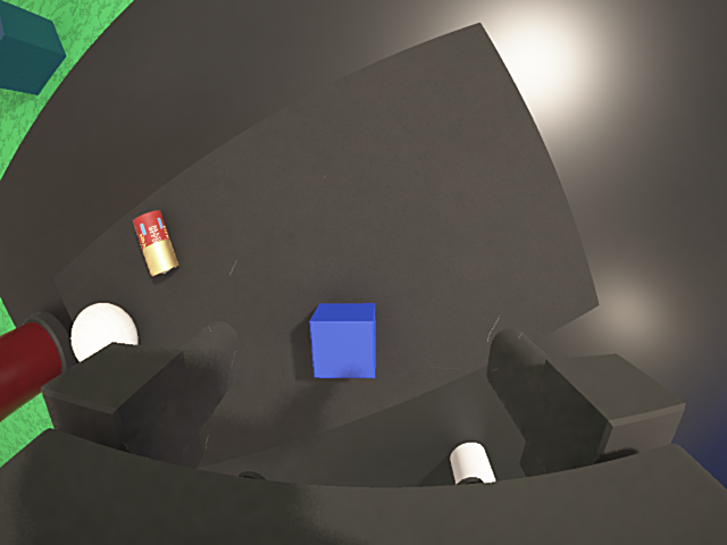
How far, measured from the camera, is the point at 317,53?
0.247 metres

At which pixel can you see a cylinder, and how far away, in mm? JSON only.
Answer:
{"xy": [470, 462], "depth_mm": 281}

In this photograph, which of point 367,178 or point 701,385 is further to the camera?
point 701,385

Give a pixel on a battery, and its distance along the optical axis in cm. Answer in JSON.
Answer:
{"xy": [155, 242], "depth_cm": 25.9}

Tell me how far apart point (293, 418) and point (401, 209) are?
209 millimetres

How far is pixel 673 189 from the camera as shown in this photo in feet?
0.820

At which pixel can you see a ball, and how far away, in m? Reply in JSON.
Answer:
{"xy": [101, 329], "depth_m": 0.246}

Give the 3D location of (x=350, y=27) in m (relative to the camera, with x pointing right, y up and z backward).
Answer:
(-0.010, 0.193, -0.241)

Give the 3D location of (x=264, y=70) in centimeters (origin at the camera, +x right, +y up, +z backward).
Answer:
(-7.9, 16.1, -25.1)

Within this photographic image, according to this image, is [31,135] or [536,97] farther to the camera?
[31,135]

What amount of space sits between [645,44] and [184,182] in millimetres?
445

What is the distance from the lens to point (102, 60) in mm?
249

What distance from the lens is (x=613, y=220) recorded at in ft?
0.856

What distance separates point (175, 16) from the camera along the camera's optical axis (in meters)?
0.240

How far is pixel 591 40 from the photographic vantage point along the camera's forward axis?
0.749 ft

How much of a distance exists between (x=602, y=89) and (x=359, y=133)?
21.7 cm

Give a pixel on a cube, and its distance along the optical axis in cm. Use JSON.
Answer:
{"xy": [343, 341], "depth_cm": 24.6}

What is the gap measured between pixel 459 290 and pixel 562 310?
0.320 feet

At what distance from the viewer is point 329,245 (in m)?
0.277

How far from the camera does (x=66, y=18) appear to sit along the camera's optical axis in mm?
841
